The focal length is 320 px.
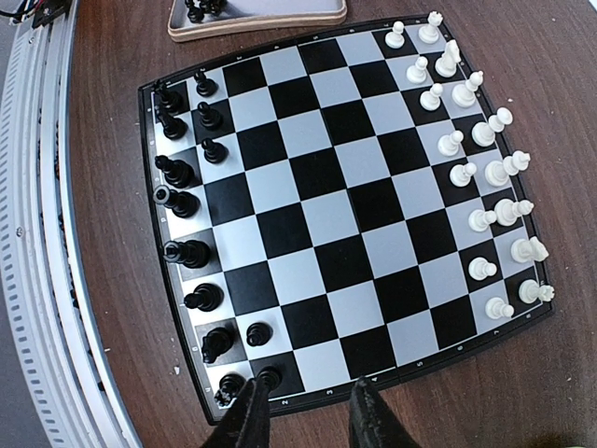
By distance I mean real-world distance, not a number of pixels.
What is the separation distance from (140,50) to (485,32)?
1.150 ft

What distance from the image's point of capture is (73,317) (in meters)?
0.224

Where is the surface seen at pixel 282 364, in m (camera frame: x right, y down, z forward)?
(-0.014, 0.096, 0.198)

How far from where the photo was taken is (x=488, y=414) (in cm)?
19.7

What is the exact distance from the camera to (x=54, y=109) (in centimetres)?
25.7

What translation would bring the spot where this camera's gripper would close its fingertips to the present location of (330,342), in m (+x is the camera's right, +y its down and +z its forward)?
(0.016, 0.025, 0.106)

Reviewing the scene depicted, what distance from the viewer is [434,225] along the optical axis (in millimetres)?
205

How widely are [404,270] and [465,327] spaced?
0.063 meters

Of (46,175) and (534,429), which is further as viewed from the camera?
(46,175)

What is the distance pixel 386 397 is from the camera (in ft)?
0.675

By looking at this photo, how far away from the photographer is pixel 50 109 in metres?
0.256

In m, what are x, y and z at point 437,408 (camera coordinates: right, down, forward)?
(0.105, 0.145, 0.202)

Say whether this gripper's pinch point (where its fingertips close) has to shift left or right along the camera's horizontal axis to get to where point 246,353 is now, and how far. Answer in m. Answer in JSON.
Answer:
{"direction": "left", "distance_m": 0.040}

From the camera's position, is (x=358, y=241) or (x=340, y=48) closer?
(x=358, y=241)

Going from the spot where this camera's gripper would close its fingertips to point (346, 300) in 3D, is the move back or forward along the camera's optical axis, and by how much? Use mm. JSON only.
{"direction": "forward", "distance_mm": 109}

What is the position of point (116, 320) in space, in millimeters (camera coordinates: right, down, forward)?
(-155, 82, 223)

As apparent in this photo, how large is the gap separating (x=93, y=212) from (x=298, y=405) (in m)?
0.230

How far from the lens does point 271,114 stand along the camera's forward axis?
0.728 feet

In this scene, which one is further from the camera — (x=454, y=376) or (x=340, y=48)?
(x=340, y=48)

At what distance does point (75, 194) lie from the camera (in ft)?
0.789

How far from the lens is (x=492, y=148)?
0.691 ft

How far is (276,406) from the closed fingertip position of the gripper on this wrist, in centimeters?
12.7

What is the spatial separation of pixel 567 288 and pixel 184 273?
31.7 centimetres

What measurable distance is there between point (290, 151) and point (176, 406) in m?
0.218

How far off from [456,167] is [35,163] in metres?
0.394
